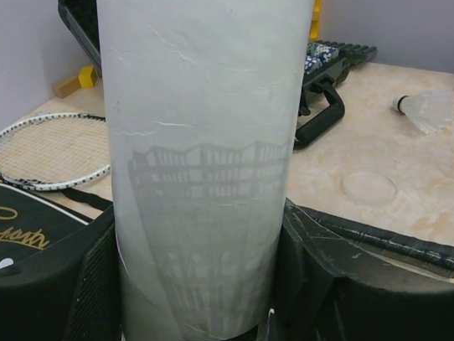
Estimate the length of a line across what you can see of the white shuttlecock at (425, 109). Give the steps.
Real size ≈ 6.0 cm
Edge pixels: (423, 93), (429, 133)
Apparent size = sqrt((429 - 423)^2 + (133 - 93)^2) = 40 px
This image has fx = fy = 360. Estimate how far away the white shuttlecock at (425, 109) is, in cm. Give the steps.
Distance = focal length * real size / apparent size = 360 * 6.0 / 40 = 54.0 cm
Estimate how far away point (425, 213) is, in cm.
40.7
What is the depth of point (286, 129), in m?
0.091
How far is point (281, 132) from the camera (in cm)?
8.9
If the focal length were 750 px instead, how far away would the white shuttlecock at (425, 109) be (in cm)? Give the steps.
Distance = focal length * real size / apparent size = 750 * 6.0 / 40 = 112.5 cm
